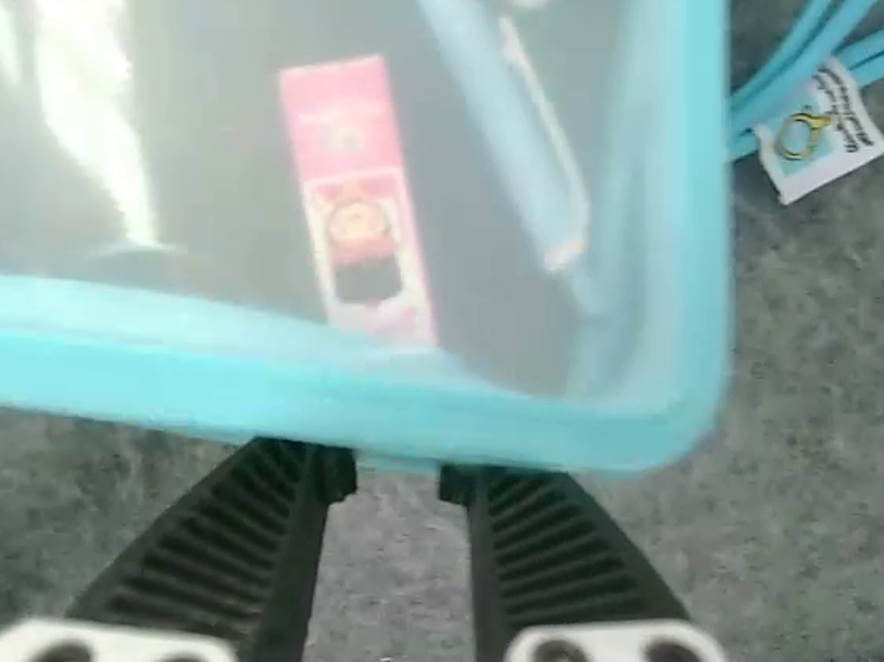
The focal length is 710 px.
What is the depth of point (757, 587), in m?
0.226
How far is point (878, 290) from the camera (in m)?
0.206
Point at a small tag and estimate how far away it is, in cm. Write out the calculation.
Position in the image: (821, 137)
Edges: (760, 158), (862, 105)
Size in the image = √((862 - 760)² + (158 - 105)²) = 115 px
Real size ≈ 3.1 cm
Depth = focal length · real size / size in the image = 710 · 3.1 / 115 = 19.1 cm
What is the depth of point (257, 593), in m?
0.086
